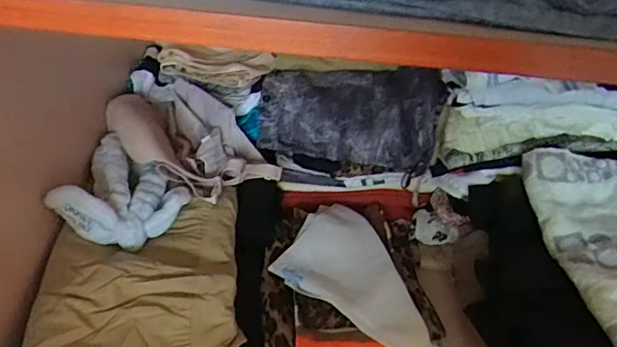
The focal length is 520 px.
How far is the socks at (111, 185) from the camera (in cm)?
65.7
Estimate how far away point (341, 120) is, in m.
0.774
